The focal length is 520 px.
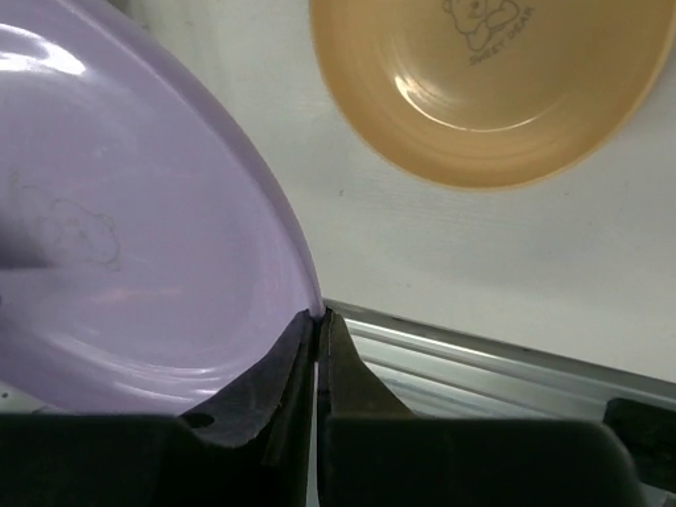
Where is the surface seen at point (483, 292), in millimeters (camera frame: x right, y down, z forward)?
(110, 29, 391)

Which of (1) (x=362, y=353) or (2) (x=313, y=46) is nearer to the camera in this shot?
(2) (x=313, y=46)

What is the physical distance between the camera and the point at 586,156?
0.919ft

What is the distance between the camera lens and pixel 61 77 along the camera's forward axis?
0.464 feet

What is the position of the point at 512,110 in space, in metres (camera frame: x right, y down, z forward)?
(0.106, -0.086, 0.313)

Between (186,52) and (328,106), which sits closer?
(328,106)

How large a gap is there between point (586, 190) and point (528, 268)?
0.070 metres

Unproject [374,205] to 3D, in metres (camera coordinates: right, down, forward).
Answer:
(0.028, -0.037, 0.403)

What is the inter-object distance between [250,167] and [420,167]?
0.223 meters

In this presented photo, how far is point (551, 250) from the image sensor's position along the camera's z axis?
0.347 metres

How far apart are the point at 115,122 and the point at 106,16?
34mm

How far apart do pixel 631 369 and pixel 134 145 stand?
35.6 centimetres

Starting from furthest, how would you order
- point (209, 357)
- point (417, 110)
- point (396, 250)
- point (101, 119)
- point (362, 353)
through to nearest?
point (362, 353)
point (396, 250)
point (417, 110)
point (209, 357)
point (101, 119)

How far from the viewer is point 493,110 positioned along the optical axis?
0.318 meters

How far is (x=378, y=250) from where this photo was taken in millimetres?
422

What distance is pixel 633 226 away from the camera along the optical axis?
1.026 feet

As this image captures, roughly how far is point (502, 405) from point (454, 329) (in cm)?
7.9

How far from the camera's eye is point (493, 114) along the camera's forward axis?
1.047 feet

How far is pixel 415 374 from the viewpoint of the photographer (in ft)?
1.534

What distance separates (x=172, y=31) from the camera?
0.420 metres

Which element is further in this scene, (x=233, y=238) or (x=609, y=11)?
(x=609, y=11)

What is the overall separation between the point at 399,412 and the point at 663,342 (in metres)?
0.335

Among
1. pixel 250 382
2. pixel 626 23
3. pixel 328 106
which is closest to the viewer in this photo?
pixel 250 382
